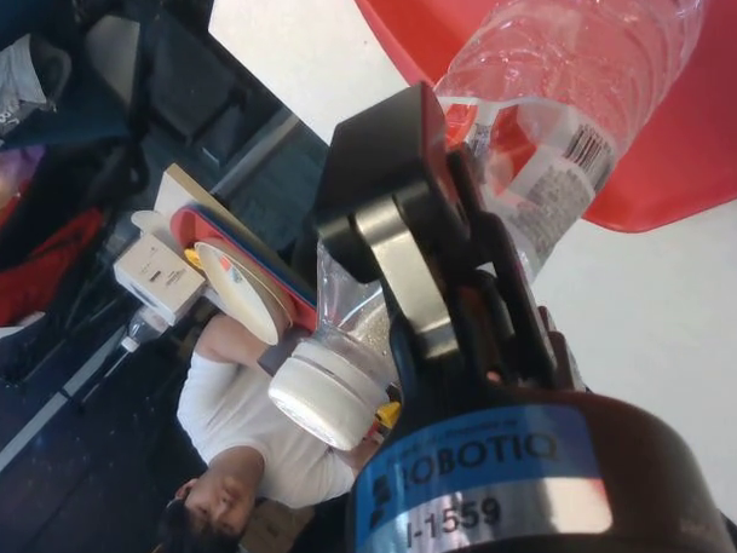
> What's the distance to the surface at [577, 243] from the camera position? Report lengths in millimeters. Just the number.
534
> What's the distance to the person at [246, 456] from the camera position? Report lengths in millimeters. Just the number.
1892
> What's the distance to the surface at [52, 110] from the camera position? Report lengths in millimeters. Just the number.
1876
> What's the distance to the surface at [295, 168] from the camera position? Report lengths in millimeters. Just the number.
2743
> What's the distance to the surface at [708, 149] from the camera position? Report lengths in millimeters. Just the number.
387
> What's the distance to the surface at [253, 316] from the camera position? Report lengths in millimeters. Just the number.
1373
